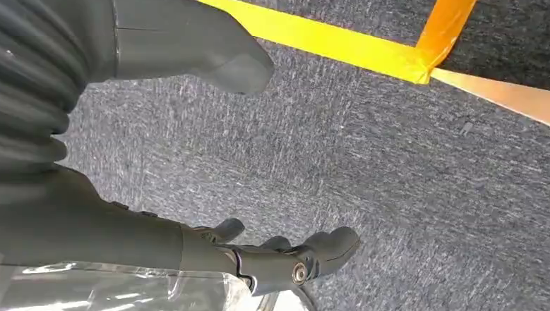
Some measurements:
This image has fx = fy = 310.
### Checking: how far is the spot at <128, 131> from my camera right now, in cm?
83.3

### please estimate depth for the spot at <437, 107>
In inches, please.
22.7

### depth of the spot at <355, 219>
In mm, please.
701

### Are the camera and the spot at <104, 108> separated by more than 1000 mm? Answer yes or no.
no

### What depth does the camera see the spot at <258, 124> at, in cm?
70.5

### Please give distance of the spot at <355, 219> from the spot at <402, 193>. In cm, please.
12.2

